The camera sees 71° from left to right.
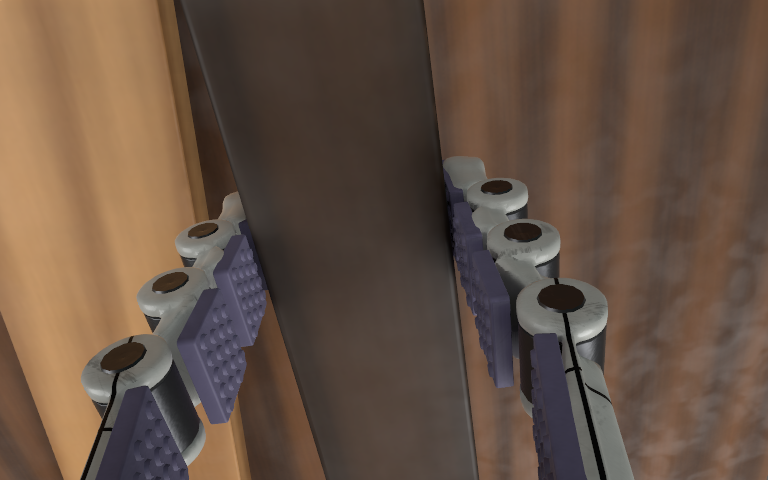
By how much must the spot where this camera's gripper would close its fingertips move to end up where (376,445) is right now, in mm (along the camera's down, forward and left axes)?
(66, 20, -5)

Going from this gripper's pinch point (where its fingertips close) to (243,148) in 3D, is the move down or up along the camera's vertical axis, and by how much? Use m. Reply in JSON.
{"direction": "up", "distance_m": 0.020}

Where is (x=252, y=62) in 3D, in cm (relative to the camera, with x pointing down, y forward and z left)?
(-3.8, 11.7, 2.8)

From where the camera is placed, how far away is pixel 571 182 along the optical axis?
34.3 centimetres

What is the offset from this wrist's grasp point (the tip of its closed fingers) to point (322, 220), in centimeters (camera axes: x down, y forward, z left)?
(-0.4, -1.6, 0.8)

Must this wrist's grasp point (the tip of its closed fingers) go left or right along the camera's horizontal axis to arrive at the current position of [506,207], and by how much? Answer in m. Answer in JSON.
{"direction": "right", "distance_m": 0.037}

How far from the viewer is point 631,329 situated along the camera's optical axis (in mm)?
395

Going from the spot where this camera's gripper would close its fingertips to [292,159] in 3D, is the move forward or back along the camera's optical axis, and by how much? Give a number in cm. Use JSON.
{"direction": "back", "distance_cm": 2.3}

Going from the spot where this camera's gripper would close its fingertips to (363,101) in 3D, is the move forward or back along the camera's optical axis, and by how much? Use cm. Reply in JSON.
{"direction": "back", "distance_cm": 2.9}

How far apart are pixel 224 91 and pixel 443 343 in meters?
0.087

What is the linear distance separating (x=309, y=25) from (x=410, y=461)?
5.20 inches

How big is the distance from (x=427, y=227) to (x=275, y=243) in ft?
0.126

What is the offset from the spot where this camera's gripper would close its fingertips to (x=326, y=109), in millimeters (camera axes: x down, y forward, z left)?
(-28, -28, 5)

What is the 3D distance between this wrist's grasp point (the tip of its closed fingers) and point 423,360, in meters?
0.041

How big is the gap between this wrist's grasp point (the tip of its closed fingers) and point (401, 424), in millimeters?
61

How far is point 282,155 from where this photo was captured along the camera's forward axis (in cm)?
12.6

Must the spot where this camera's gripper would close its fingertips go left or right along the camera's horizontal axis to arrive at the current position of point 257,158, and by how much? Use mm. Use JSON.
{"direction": "left", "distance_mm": 22}

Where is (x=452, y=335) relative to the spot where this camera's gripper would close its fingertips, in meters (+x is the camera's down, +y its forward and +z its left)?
(0.028, 0.001, -0.026)

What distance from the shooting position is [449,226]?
137mm

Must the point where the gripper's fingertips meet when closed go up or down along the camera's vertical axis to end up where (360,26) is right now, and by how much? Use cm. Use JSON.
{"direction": "up", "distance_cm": 4.3}
